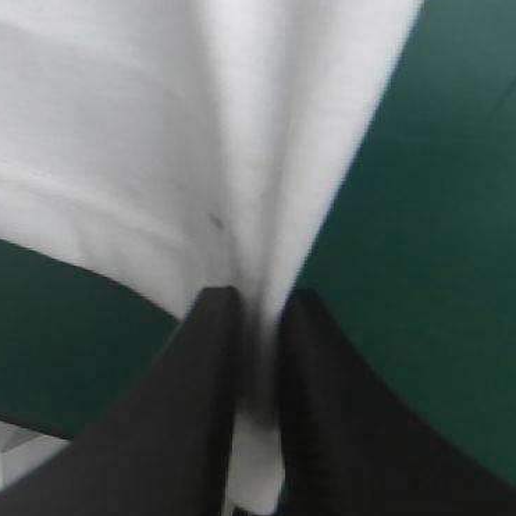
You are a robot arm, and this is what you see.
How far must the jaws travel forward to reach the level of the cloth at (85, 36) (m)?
0.056 m
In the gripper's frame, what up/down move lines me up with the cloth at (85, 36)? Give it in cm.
Up by 4.3 cm
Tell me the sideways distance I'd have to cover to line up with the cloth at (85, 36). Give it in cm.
Left by 4.0 cm
